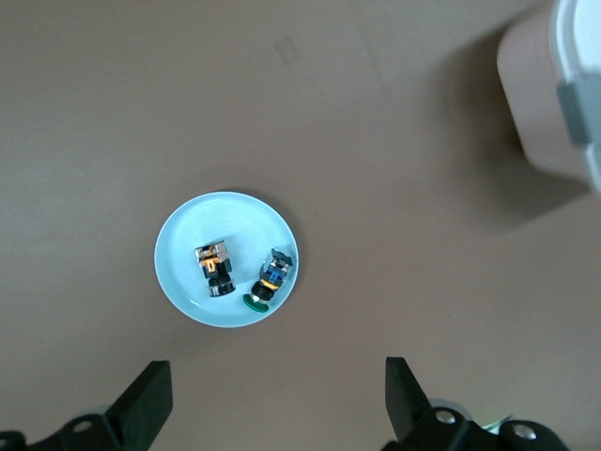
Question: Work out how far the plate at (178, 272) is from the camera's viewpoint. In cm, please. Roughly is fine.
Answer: roughly 49 centimetres

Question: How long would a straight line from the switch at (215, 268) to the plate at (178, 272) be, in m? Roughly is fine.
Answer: roughly 0.07 metres

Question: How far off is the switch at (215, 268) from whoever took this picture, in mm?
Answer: roughly 453 millimetres

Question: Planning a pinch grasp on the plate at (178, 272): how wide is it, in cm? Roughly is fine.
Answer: roughly 19 centimetres

